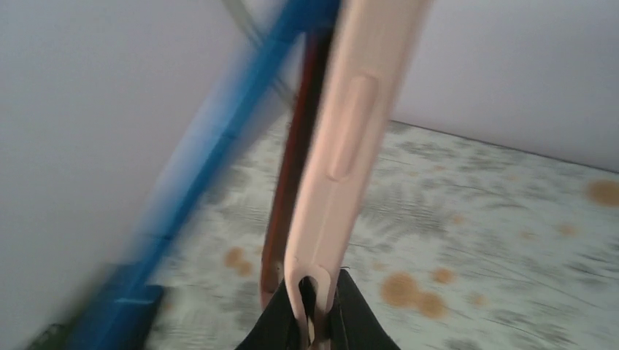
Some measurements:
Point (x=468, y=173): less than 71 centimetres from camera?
yes
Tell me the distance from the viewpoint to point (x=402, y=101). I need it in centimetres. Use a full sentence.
Seen from the camera, point (x=402, y=101) lies at a depth of 54.6 centimetres.
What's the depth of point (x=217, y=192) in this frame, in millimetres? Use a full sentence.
From the viewpoint of this photo, point (x=217, y=192) is 696 millimetres away.
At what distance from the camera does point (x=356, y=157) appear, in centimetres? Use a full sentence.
The distance from the camera to point (x=356, y=157) is 6.1 centimetres.
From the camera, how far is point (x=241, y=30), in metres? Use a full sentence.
The camera is separated from point (x=241, y=30) by 0.689 metres.
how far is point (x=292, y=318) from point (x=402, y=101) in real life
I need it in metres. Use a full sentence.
Measured in 3D, the distance from point (x=402, y=101) to point (x=292, y=318) is 0.530 metres.
